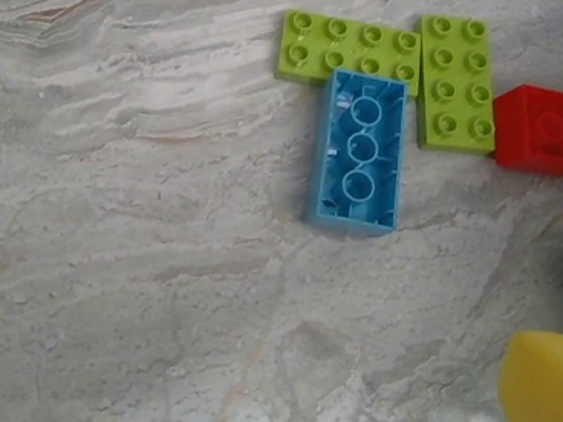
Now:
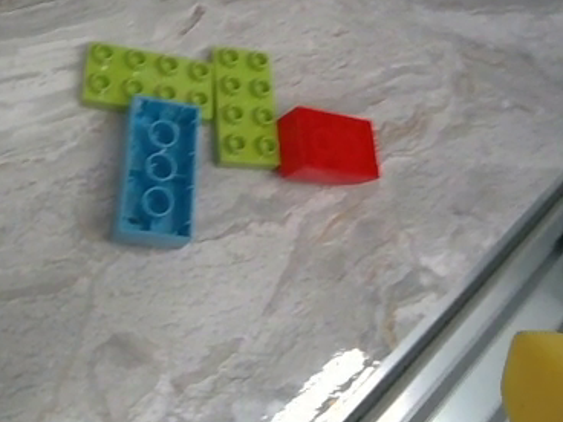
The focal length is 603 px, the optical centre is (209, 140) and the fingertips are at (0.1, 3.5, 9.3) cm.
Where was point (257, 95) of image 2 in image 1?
[472, 70]
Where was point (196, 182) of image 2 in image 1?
[400, 166]
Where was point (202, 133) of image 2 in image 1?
[407, 112]
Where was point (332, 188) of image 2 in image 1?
[557, 180]
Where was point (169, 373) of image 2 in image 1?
[360, 369]
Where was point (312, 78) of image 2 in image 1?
[536, 51]
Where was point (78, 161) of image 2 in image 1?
[272, 136]
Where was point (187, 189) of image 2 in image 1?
[390, 174]
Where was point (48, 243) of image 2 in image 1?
[239, 221]
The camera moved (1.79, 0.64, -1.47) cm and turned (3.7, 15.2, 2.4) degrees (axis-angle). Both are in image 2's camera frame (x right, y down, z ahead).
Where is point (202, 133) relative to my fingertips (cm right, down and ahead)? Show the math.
Match in image 1: (407, 112)
Lens distortion: small
With the camera's turn undone = (407, 112) rotated by (-3.7, -15.2, -2.4) degrees = (240, 147)
Shift in x = 240 - 202 = 38 px
Pixels from centre = 240 - 209 = 31 px
Depth = (focal length * move right - pixels from centre * move ahead) / shift = (603 * 1.79 - 31 * (-1.47)) / 38 = (1079.37 - (-45.57)) / 38 = 1124.94 / 38 = 29.6 cm
Right of the camera = (x - centre x) * depth / focal length = (202 - 209) * 29.6 / 603 = -0.3 cm
Down from the camera = (y - centre y) * depth / focal length = (133 - 140) * 29.6 / 603 = -0.3 cm
From the fingertips = (right, down, depth) - fingertips = (-0.3, -0.3, 29.6) - (0.1, 3.5, 9.3) = (-0.4, -3.8, 20.3) cm
Would closing now pinch that exact spot? no
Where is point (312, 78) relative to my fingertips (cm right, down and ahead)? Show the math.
Match in image 1: (536, 51)
Lens distortion: small, but the shift is too small to rely on once the turn is undone
Depth by eye ≈ 33.7 cm
Right of the camera = (x - centre x) * depth / focal length = (312 - 209) * 33.7 / 603 = 5.8 cm
Down from the camera = (y - centre y) * depth / focal length = (78 - 140) * 33.7 / 603 = -3.5 cm
From the fingertips = (right, down, depth) - fingertips = (5.8, -3.5, 33.7) - (0.1, 3.5, 9.3) = (5.7, -7.0, 24.4) cm
Would closing now pinch that exact spot? no
